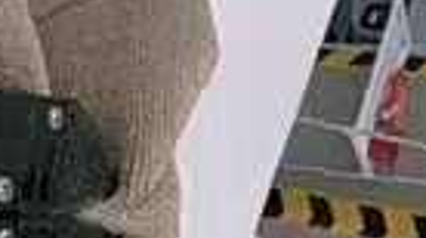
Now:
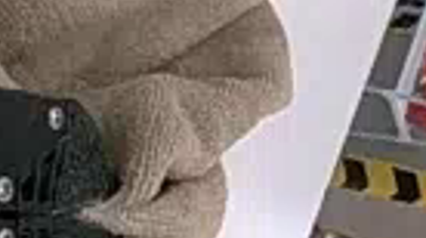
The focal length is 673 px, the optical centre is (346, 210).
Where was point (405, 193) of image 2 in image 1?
[372, 228]
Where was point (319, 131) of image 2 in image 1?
[248, 156]
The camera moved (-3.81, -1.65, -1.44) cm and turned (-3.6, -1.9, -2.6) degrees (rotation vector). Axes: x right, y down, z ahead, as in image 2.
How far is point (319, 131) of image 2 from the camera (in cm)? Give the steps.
Match in image 1: (248, 156)
Lens distortion: small
Corrected for the turn = (248, 156) rotated by (3.6, 1.9, 2.6) degrees = (274, 110)
Shift in x = 274 − 319 = -45 px
Pixels from centre = 274 − 346 = -72 px
Depth = (focal length × move right − pixels from centre × move ahead) ÷ shift = (673 × (-3.81) − (-72) × (-1.44)) ÷ (-45) = (-2564.13 − 103.68) ÷ (-45) = -2667.81 ÷ (-45) = 59.3 cm
